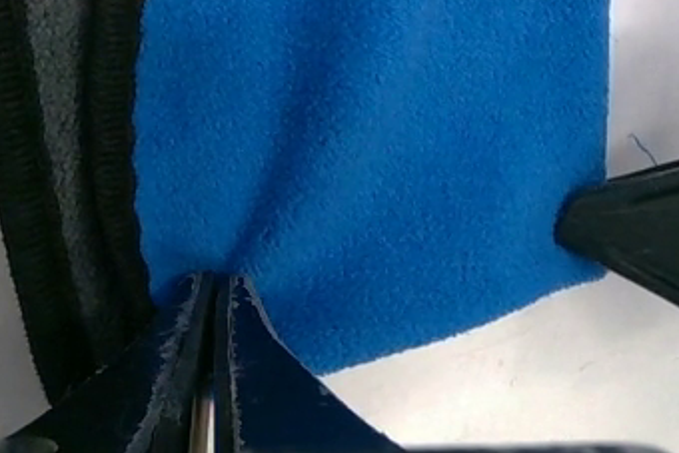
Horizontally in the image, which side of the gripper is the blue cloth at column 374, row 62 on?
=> right
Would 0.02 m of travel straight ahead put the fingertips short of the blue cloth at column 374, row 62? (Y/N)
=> Y
